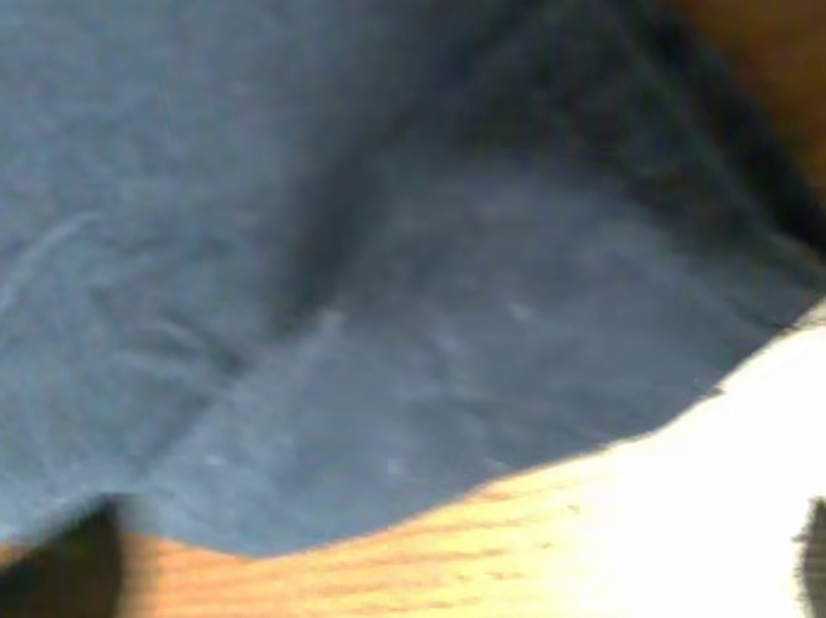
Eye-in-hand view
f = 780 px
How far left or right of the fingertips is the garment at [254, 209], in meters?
Left: 0.040 meters
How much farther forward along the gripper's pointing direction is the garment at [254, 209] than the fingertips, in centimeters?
7.1 centimeters
